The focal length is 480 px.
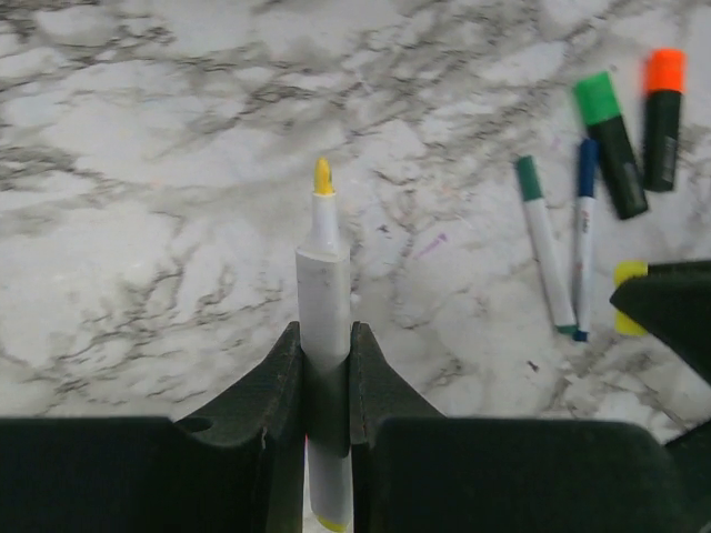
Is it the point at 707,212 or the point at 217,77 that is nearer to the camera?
the point at 217,77

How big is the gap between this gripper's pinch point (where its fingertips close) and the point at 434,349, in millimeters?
166

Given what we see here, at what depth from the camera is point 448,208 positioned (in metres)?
0.312

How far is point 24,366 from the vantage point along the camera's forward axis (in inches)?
9.42

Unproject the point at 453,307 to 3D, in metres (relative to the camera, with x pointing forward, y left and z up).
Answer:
(0.307, -0.063, -0.026)

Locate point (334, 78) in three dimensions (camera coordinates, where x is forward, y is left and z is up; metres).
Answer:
(0.297, 0.013, 0.116)

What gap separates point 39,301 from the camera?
24.3 centimetres

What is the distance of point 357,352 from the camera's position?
115 millimetres

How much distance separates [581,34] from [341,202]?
227 mm

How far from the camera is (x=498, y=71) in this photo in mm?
330

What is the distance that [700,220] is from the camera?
372 mm

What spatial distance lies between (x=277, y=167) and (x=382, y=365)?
0.659 ft

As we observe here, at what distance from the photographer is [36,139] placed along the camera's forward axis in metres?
0.249

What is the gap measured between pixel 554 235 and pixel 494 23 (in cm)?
15.3

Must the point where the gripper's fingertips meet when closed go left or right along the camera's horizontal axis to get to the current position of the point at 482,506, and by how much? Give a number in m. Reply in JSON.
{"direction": "right", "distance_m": 0.016}

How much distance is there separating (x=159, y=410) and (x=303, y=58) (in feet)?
0.720

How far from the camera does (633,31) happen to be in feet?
1.206

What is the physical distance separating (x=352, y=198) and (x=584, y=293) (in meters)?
0.173

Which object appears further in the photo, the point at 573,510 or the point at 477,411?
the point at 477,411

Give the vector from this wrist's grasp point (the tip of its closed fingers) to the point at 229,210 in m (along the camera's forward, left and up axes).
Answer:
(0.125, 0.064, 0.052)

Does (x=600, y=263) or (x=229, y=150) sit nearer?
(x=229, y=150)

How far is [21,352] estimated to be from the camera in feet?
0.786

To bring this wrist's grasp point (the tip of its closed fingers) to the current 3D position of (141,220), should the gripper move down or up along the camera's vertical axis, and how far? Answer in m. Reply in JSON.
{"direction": "up", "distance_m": 0.046}

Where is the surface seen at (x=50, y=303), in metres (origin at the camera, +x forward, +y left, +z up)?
(0.245, 0.157, -0.019)

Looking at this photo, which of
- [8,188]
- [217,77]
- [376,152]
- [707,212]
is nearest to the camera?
[8,188]

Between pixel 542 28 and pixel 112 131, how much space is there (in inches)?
11.62

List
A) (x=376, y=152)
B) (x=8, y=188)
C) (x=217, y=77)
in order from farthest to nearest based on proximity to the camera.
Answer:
1. (x=376, y=152)
2. (x=217, y=77)
3. (x=8, y=188)
